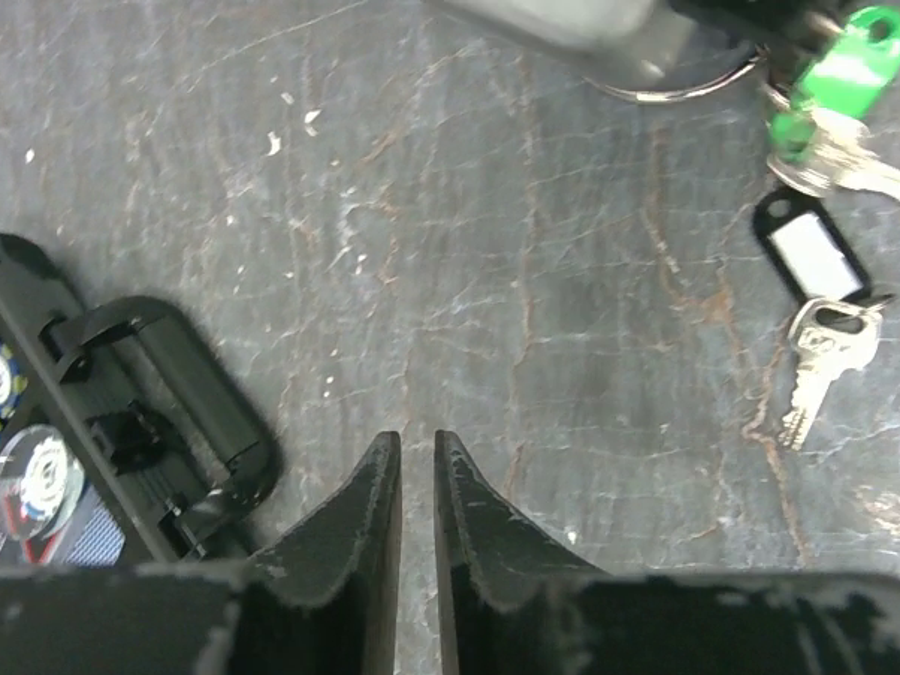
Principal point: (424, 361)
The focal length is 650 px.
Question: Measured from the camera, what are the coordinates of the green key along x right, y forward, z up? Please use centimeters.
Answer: (12.2, 18.7, 8.1)

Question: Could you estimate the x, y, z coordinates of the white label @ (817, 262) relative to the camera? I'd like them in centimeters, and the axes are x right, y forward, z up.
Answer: (13.0, 21.2, 3.3)

